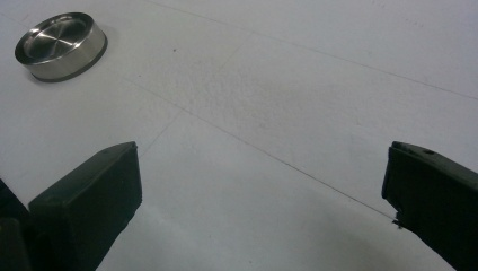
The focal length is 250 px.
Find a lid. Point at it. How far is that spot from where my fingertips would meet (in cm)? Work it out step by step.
Where the fingertips would meet: at (258, 149), depth: about 11.2 cm
Lid: at (61, 45), depth: about 20.9 cm
Ahead = object depth - fingertip depth = 20.9 - 11.2 = 9.7 cm
Right of the fingertips: about -16.1 cm
Down from the fingertips: about -8.3 cm
Distance = sqrt(ahead^2 + right^2 + down^2) = sqrt(9.7^2 + (-16.1)^2 + (-8.3)^2) = 20.5 cm
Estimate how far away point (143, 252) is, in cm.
13.0
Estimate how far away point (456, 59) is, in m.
0.166
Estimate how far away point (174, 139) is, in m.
0.165
